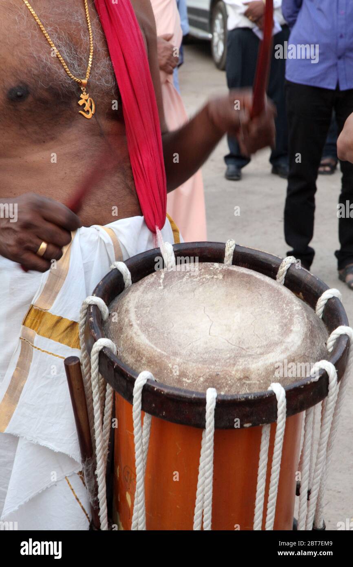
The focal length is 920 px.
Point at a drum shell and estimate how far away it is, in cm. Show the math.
Pixel: (184, 474)
Edge pixels: (114, 470), (296, 479)
Size in pixels = √((296 − 114)² + (479 − 470)²) = 182 px
Actual size ≈ 21.1 cm
Depth = focal length × actual size ÷ size in pixels = 920 × 21.1 ÷ 182 = 106.7 cm
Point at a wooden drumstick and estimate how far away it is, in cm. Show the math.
Pixel: (80, 419)
Edge pixels: (72, 356), (99, 528)
Size in pixels = √((99 − 72)² + (528 − 356)²) = 174 px
Actual size ≈ 20.9 cm
Depth = focal length × actual size ÷ size in pixels = 920 × 20.9 ÷ 174 = 110.5 cm
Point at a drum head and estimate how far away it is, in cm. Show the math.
Pixel: (216, 329)
Edge pixels: (109, 319), (325, 339)
Size in pixels = √((325 − 109)² + (339 − 319)²) = 217 px
Actual size ≈ 25.1 cm
Depth = focal length × actual size ÷ size in pixels = 920 × 25.1 ÷ 217 = 106.4 cm
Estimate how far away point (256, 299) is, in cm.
111.0
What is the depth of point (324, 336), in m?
1.098
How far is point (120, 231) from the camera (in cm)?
117.5
